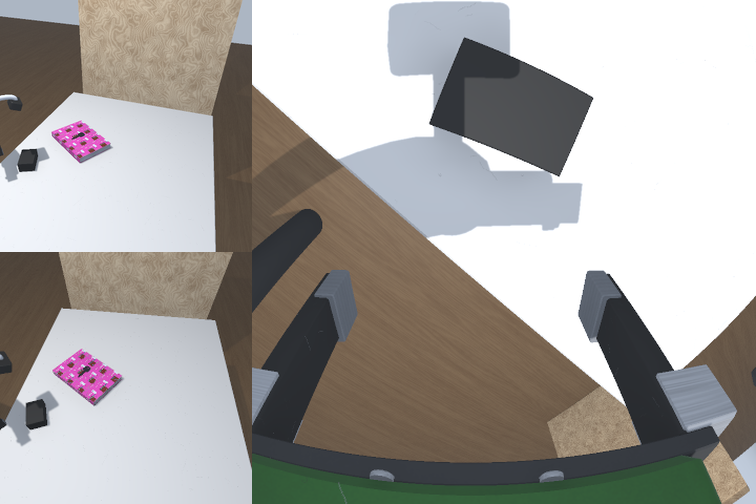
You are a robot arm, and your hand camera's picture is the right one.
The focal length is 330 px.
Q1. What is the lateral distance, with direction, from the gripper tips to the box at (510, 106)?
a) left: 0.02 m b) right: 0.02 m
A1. b

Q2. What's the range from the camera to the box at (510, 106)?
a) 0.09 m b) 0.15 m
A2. b

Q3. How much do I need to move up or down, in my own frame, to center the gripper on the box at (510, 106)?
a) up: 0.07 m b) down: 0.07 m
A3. a

